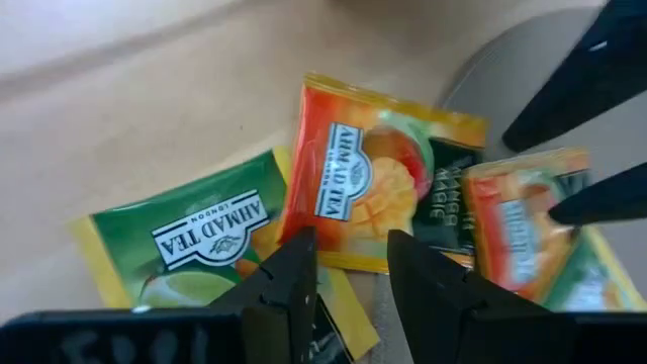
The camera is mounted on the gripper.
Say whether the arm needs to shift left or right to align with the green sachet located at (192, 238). Pretty sure it's left.
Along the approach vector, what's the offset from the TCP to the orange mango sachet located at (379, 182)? Roughly 1.5 centimeters.
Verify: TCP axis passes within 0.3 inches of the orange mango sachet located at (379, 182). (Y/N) N
